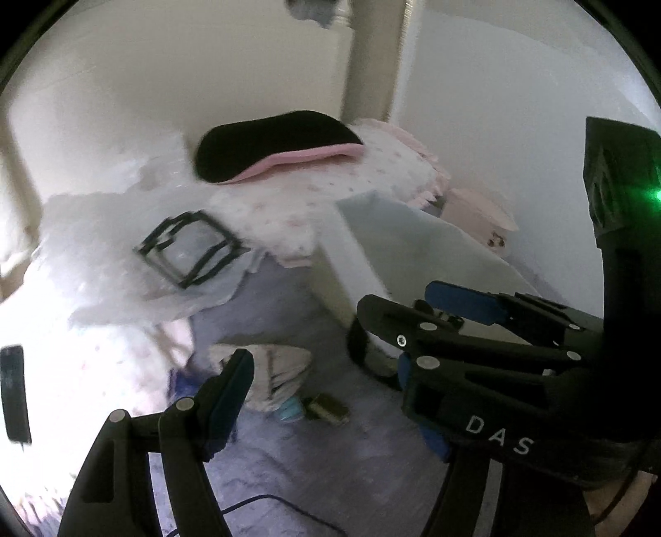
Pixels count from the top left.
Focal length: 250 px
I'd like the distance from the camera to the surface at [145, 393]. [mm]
Approx. 220 millimeters
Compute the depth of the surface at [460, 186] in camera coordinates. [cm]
Approx. 64.0 centimeters
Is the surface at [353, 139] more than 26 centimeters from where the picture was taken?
Yes
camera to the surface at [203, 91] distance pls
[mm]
Approx. 387 millimeters
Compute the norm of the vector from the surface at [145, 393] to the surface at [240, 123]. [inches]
Approx. 21.7 inches
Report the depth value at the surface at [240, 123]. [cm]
Approx. 46.3 centimeters
